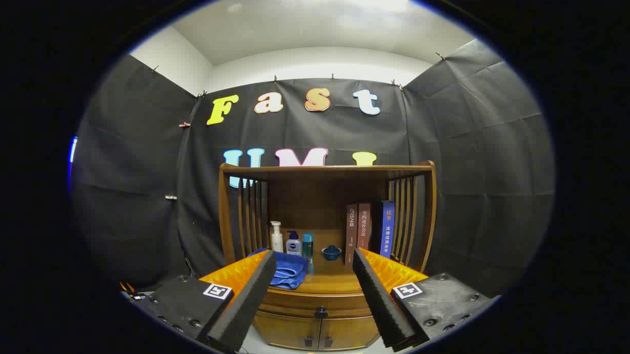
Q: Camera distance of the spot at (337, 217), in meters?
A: About 0.679 meters.
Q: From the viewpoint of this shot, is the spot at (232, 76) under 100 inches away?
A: Yes.
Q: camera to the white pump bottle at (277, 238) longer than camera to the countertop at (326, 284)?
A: Yes.
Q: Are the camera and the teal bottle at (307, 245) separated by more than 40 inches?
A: No.
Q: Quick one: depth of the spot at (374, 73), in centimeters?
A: About 136.3 centimeters.
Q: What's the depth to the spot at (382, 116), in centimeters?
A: About 118.2 centimeters.
